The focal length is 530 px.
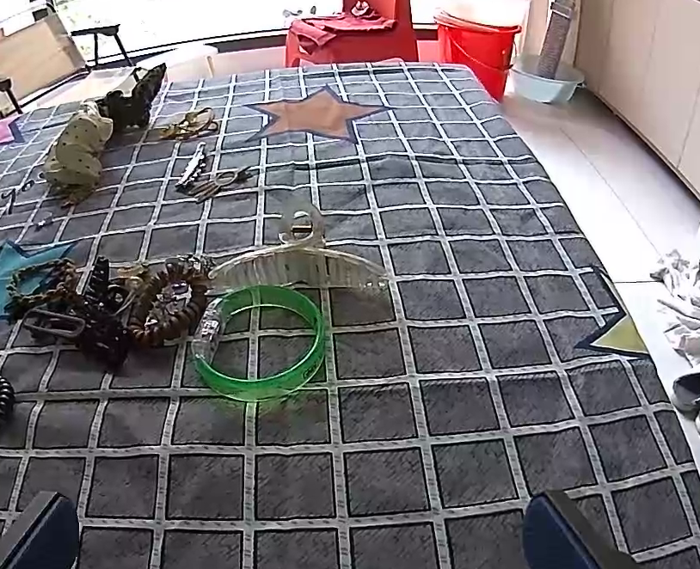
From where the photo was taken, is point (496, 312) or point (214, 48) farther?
point (214, 48)

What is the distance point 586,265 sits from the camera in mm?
350

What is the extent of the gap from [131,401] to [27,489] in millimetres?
77

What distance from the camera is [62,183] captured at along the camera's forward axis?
0.448 metres

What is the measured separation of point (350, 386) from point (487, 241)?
0.159 metres

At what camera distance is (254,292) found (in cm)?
32.2

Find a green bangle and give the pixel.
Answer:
[260, 344]

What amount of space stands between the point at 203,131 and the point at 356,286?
0.959 feet

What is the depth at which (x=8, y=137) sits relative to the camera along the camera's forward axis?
583mm

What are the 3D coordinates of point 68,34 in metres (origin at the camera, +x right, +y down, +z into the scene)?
(-1.004, -0.966, 1.608)

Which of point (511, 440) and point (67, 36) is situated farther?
point (67, 36)

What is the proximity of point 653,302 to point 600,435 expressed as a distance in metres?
1.077

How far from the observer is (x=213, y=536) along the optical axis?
0.214m

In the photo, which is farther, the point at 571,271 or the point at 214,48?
the point at 214,48

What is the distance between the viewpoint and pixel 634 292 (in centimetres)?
116.6

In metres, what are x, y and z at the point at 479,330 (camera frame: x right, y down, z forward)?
(0.077, 0.026, 0.307)

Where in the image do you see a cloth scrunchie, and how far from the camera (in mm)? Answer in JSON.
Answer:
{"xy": [78, 154], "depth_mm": 441}

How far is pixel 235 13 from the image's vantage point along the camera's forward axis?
202.1cm

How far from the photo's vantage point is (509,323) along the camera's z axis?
31.0 centimetres
